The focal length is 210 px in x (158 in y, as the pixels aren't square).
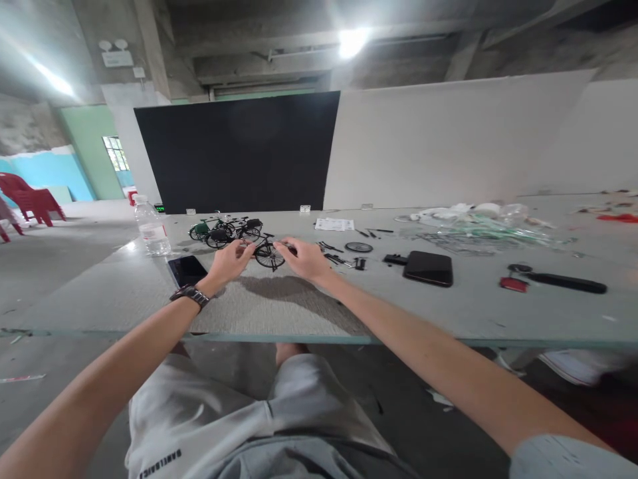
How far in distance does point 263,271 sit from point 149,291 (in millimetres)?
255

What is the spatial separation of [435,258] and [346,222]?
35.0 centimetres

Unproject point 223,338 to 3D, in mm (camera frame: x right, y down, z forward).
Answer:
(-141, 205, 296)

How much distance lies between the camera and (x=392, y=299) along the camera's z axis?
0.46 metres

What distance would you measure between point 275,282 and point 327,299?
107mm

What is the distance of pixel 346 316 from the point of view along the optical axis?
0.39 m

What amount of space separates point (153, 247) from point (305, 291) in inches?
16.42

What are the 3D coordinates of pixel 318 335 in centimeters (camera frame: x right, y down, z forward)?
(-0.3, 18.9, 33.6)

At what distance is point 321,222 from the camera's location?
881 mm

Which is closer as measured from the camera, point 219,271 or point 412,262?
point 219,271

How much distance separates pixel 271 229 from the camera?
749mm

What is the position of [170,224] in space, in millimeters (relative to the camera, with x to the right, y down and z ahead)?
(-607, -86, 729)

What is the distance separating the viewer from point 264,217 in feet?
2.94

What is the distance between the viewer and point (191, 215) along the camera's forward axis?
2.889 ft

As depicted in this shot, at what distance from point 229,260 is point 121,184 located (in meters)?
6.48

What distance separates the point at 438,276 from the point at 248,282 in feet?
1.32

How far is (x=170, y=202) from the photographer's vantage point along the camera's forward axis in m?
0.83

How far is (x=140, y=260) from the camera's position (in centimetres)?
43.4

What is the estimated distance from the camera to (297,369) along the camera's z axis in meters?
0.55
